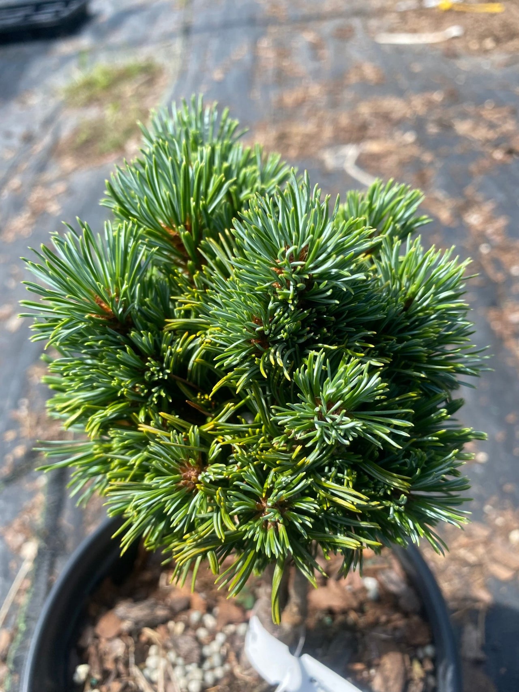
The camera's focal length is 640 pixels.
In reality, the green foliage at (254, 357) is 197 millimetres wide.
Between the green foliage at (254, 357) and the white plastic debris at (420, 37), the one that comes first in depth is the green foliage.
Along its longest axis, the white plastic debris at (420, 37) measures 117 millimetres.
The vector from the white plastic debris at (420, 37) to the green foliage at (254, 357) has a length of 746 millimetres.
